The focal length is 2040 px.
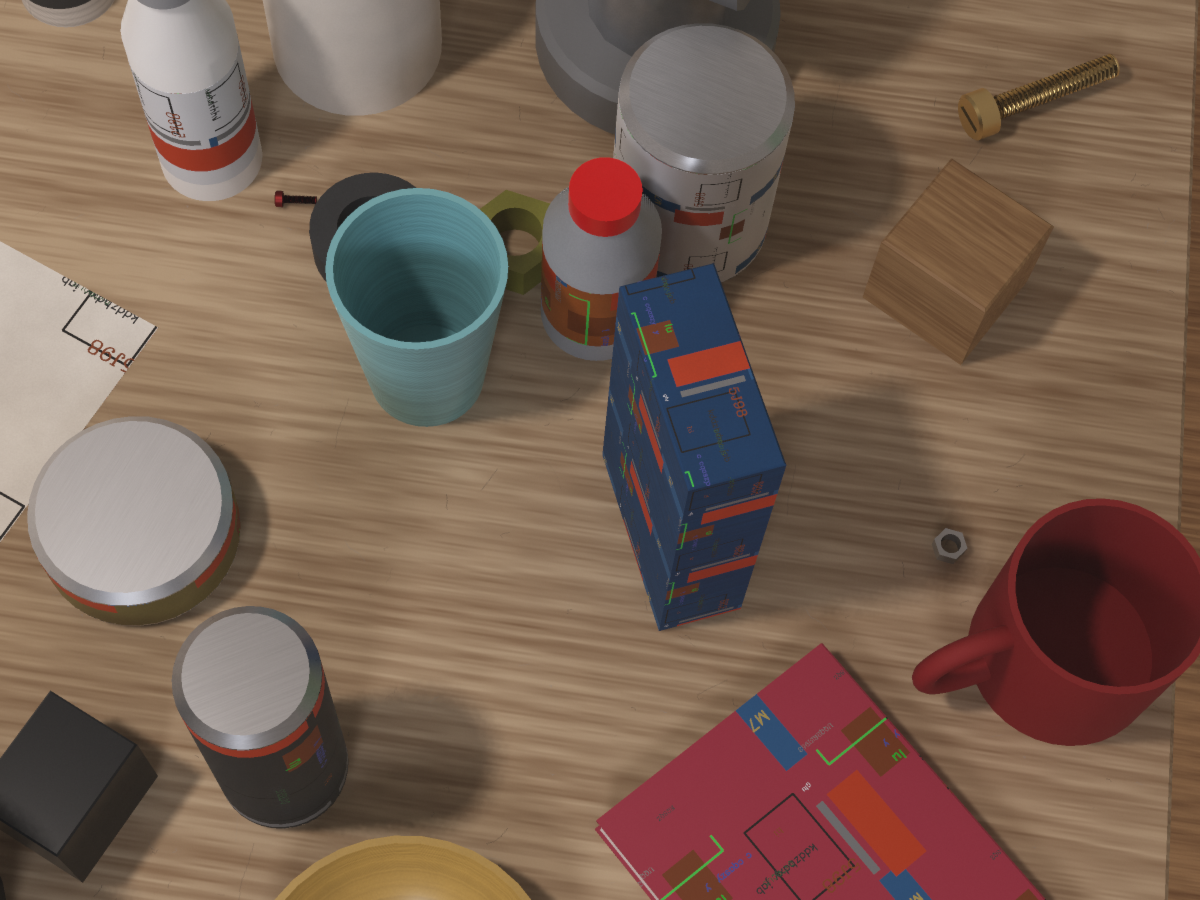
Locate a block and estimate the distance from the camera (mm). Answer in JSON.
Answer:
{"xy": [70, 785], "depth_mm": 786}

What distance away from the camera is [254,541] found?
883mm

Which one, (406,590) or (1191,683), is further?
(1191,683)

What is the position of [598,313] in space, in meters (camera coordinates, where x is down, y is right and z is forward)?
(-0.059, -0.001, 0.879)

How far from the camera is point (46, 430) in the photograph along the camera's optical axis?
35.39 inches

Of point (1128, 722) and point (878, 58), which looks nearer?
point (1128, 722)

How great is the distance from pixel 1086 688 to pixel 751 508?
0.152m

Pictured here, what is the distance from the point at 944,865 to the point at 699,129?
0.316 m

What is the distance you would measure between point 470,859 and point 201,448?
20.8 cm

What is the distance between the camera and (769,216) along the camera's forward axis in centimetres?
92.2

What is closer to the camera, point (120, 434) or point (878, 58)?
point (120, 434)

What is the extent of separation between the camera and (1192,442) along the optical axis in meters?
1.639

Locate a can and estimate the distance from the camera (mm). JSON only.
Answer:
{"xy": [706, 141], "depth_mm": 842}

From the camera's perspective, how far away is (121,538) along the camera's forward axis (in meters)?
0.844

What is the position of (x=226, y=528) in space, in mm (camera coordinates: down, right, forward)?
(33, -156, 851)

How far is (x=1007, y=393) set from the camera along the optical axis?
36.39 inches

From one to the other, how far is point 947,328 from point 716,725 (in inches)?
8.15

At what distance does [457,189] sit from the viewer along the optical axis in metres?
0.955

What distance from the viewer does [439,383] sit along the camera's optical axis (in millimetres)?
853
